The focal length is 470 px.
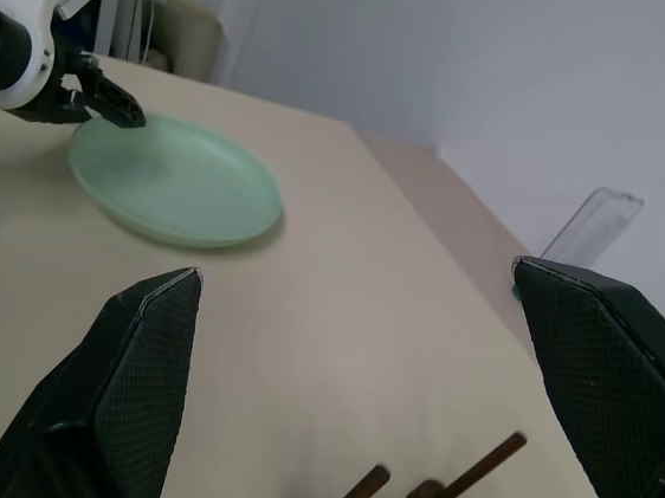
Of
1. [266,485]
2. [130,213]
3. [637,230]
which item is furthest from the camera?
[637,230]

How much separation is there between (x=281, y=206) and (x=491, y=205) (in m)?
0.431

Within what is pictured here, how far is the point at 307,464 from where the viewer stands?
11.12 inches

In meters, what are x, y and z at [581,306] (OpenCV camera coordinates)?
(0.041, 0.010, 0.079)

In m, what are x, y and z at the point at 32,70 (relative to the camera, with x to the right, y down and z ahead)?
(-0.199, -0.119, 0.299)

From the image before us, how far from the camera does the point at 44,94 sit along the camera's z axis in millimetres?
321

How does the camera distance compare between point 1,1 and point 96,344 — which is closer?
point 96,344

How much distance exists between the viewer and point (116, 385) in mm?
61

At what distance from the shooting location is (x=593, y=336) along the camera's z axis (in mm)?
76

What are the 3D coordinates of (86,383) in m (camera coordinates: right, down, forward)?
(-0.032, 0.018, 0.059)

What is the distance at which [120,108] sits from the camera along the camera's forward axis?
0.391m

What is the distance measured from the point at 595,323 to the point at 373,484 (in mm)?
162

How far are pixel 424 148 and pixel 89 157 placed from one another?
62.1 centimetres

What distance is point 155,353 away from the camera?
0.074 meters

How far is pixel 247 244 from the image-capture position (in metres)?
0.434

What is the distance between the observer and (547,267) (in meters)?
0.091

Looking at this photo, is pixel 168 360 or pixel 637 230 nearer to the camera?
pixel 168 360

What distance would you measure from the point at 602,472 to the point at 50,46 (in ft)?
1.237

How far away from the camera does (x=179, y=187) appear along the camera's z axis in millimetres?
440

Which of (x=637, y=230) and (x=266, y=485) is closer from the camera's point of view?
(x=266, y=485)

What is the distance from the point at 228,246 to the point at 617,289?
36.8 centimetres

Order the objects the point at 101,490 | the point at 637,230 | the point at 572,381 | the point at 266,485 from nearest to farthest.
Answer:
the point at 101,490 < the point at 572,381 < the point at 266,485 < the point at 637,230

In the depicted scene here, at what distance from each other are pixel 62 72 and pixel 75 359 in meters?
0.346
